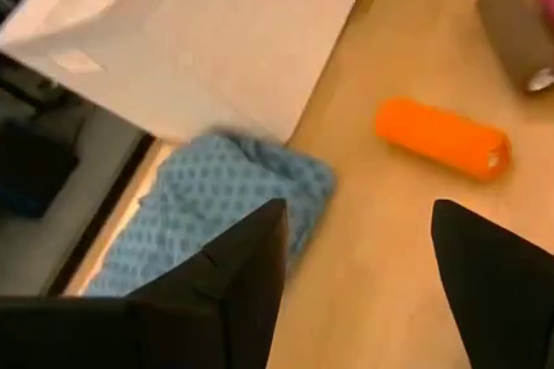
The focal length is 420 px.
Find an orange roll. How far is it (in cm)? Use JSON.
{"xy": [461, 142], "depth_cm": 28.9}
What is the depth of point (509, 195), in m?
0.288
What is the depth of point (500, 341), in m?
0.075
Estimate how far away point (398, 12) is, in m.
0.433
